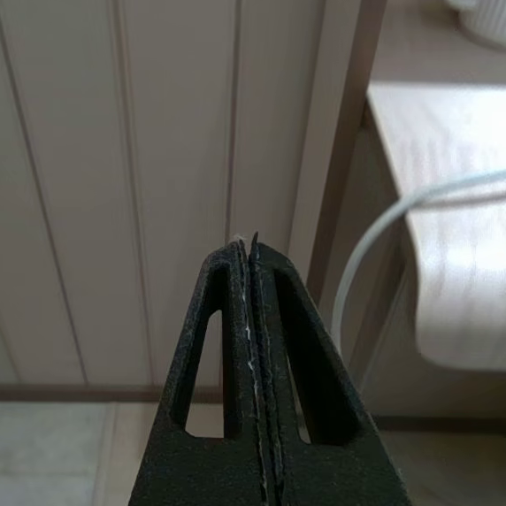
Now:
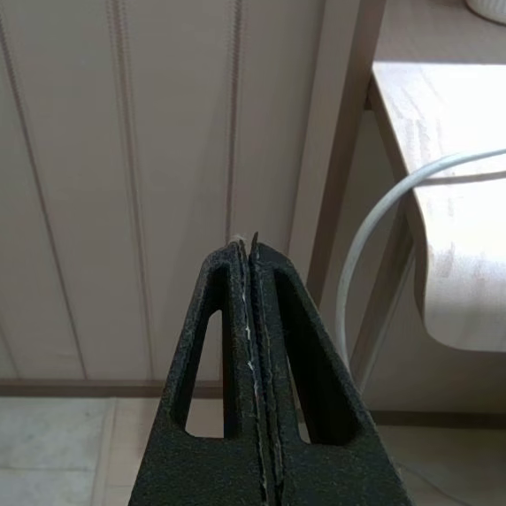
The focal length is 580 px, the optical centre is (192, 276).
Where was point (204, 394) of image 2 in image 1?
[203, 399]
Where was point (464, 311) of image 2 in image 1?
[455, 331]
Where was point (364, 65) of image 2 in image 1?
[361, 85]
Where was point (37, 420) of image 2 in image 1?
[38, 425]
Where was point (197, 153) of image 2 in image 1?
[197, 165]
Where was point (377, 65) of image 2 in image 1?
[372, 86]
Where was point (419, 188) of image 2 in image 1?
[412, 213]
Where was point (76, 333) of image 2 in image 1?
[77, 339]
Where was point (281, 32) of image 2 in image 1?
[279, 48]
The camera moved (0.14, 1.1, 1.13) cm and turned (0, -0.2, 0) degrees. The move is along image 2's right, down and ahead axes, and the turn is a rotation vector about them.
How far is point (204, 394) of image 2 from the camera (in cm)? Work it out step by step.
Same point in image 1: (203, 399)
Lens distortion: small
Without the rotation = (203, 399) rotated by (0, 0.2, 0) degrees = (205, 399)
Shift in y = 399 − 394 = 5 px, too small to triangulate
Estimated depth ≈ 103.4 cm
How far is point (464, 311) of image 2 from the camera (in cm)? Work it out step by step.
Same point in image 1: (455, 331)
Lens distortion: small
Without the rotation = (455, 331) rotated by (0, 0.2, 0) degrees = (457, 331)
Shift in y = 331 − 311 = 20 px
Pixels from centre = 331 − 276 = 55 px
Depth = (focal length × move down − pixels from centre × move ahead) ÷ shift = (580 × 1.1 − 55 × 1.13) ÷ 20 = (638 − 62.15) ÷ 20 = 575.85 ÷ 20 = 28.8 cm
